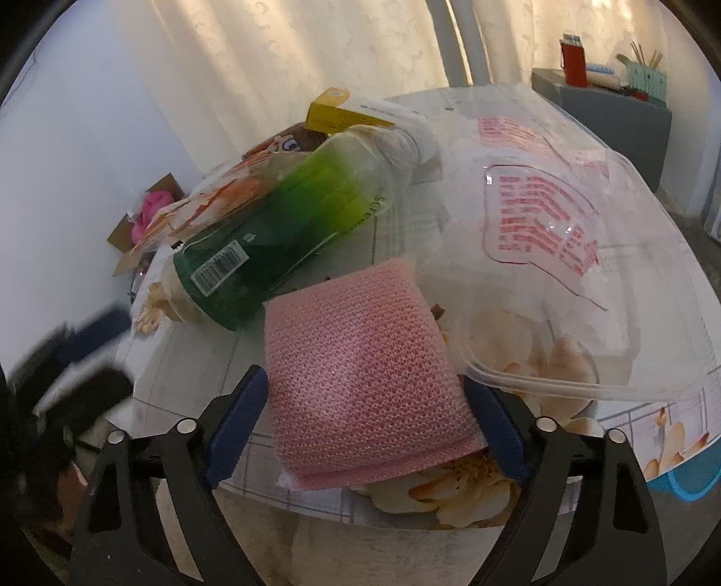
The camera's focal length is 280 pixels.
Operator: How far does the camera sit from the point at (505, 461)? No need to be exact. Reply in plain English.
Robot: It's roughly 66 millimetres from the lens.
Operator: how far away is the pink sponge at (365, 369) from the camera in this shot
No need to be exact. Reply in plain English.
Robot: Roughly 101 millimetres.
Operator: The pink sponge at (365, 369) is how far from the point at (344, 144)? No need to be exact. Reply in plain English.
Robot: Close to 131 millimetres.
Operator: How far away from the viewer does the point at (295, 399) sit? No need to be exact. Reply in plain English.
Robot: The depth is 100 millimetres.
Operator: Which lies at the greater depth: the point at (186, 416) or the point at (148, 195)? Reply in plain English.
Robot: The point at (148, 195) is farther.
